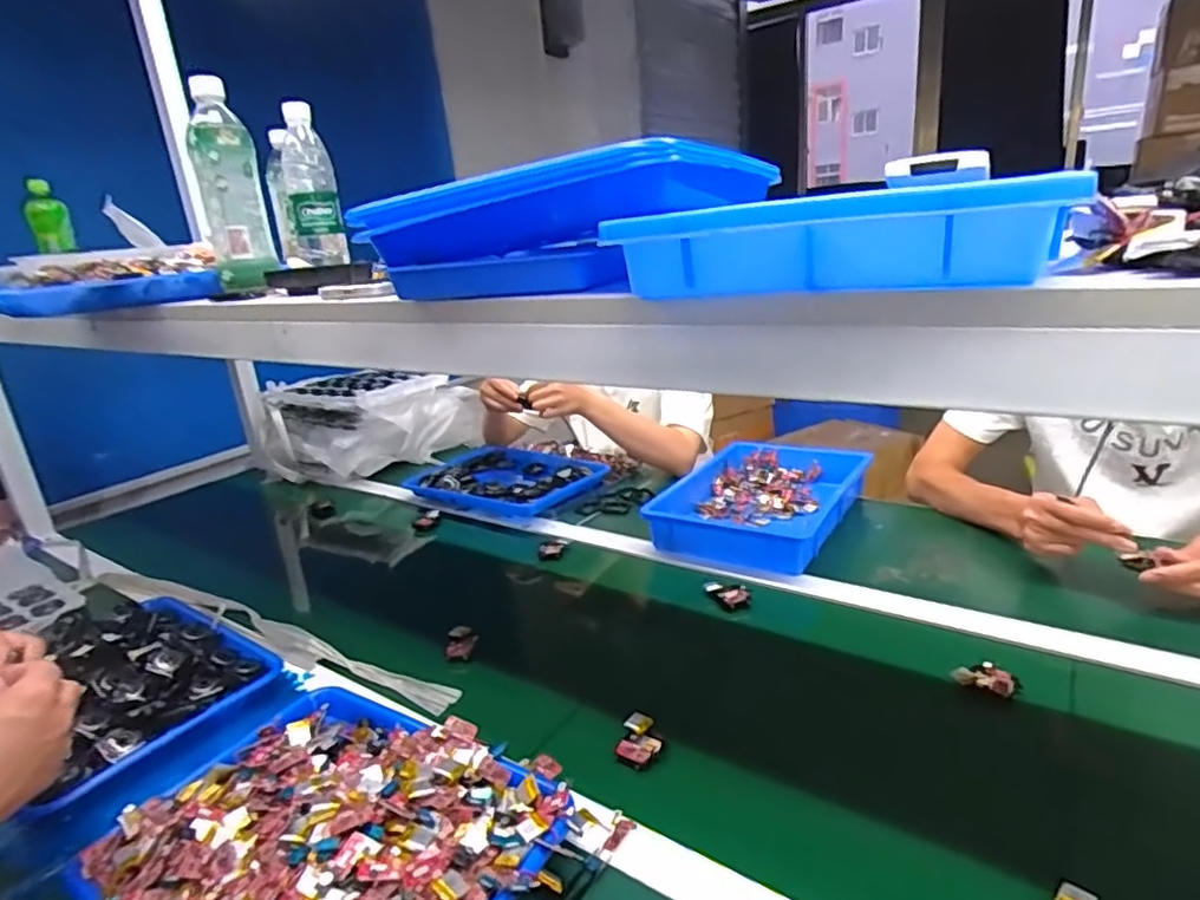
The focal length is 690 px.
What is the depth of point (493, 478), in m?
1.266
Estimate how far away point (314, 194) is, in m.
0.877
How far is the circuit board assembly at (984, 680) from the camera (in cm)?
67.2
